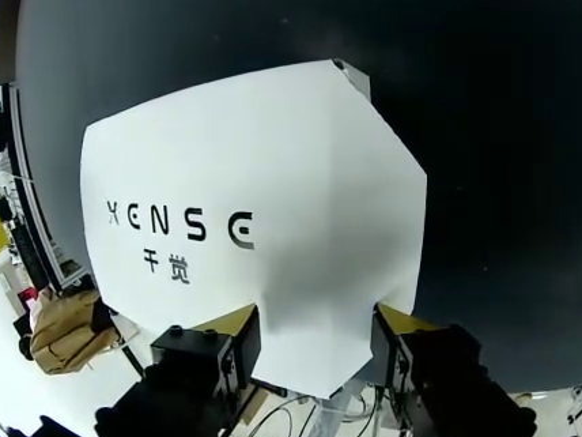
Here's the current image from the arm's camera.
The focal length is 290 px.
[request] Please compute the straight-line distance between the point at x=128, y=372 and the white box located at x=263, y=192.
[reply] Best guess: 4184 millimeters.
[request] how far between the point at x=120, y=164 and the point at x=331, y=83
[reply] My estimate is 135 millimeters.
[request] How much farther than the point at x=331, y=83 is the point at x=124, y=51 from the camera?
[reply] About 84 millimeters further away.
[request] What's the camera depth reading for the white box located at x=263, y=192?
[reply] The white box located at x=263, y=192 sits about 113 millimeters away.
